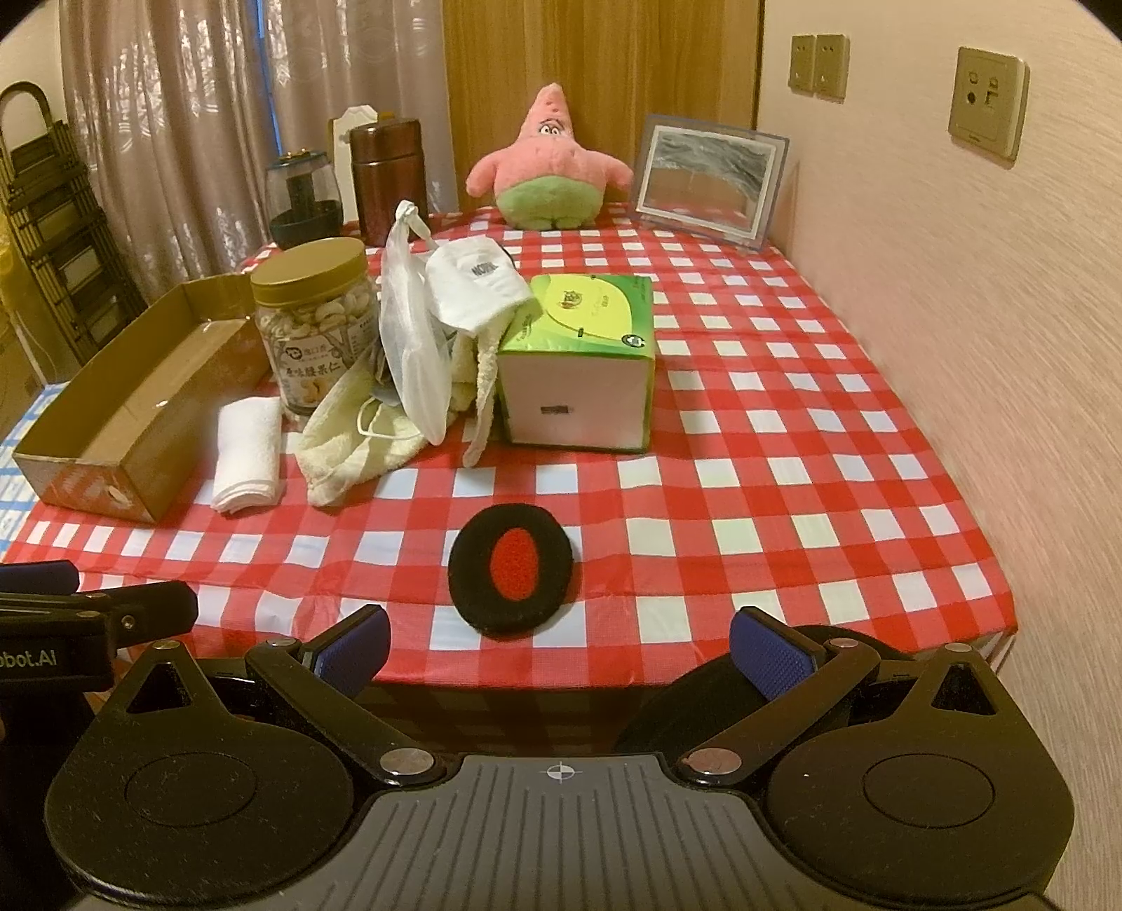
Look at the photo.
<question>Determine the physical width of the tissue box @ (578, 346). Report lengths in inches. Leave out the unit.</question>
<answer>3.7</answer>
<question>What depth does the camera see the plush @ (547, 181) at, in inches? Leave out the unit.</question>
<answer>25.2</answer>
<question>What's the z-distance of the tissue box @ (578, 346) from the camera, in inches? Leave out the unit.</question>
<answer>12.2</answer>
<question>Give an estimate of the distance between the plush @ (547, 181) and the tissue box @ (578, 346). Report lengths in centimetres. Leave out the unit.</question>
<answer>47.2</answer>
